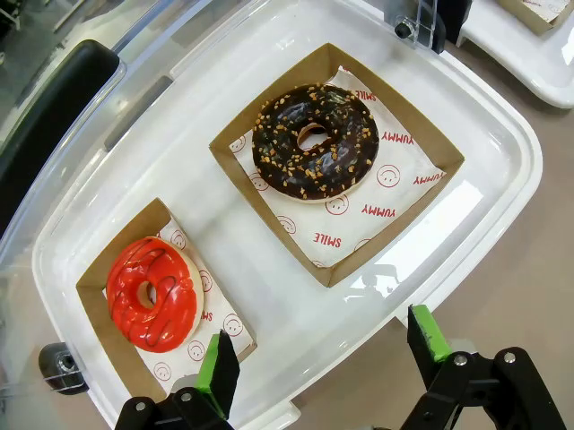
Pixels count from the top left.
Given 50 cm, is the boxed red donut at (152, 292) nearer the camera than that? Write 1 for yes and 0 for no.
1
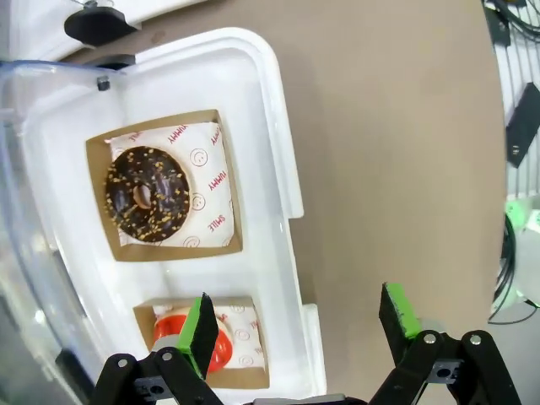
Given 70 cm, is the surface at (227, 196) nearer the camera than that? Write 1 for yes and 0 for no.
1
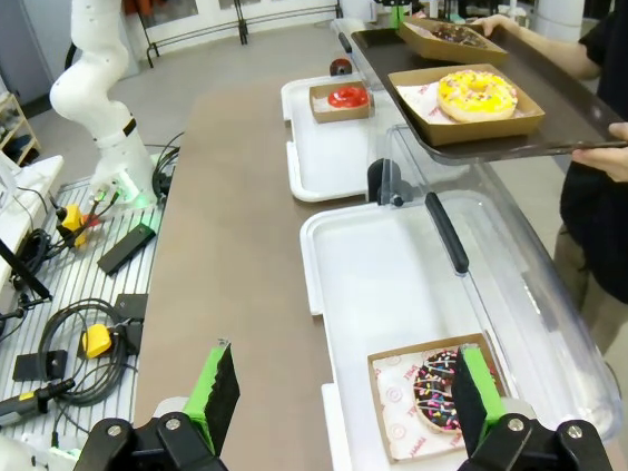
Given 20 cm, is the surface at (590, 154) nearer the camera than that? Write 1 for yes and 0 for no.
0
